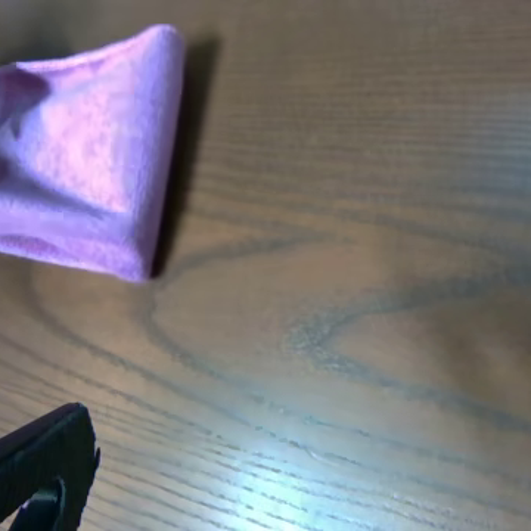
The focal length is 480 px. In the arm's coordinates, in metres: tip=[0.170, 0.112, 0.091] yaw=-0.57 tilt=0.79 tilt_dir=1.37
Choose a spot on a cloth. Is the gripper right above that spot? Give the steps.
Cloth: pixel (49, 193)
Spot straight below the gripper: (411, 423)
Gap right in the picture ≈ -0.175 m
Gap up in the picture ≈ 0.112 m
Picture right, in the arm's axes = (cos(yaw), sin(yaw)) = (cos(-0.57), sin(-0.57)) = (0.842, -0.540)
Picture up, in the arm's axes = (-sin(yaw), cos(yaw)) = (0.540, 0.842)
Move = gap right × picture right + gap up × picture up = -0.175 × (0.842, -0.540) + 0.112 × (0.540, 0.842) = (-0.087, 0.189) m
New position = tip + move = (0.170, 0.112) + (-0.087, 0.189) = (0.083, 0.301) m
Length of the move = √((-0.087)² + 0.189²) = 0.208 m
Lined up (within 0.02 m)? 0.208 ≥ 0.02, so no
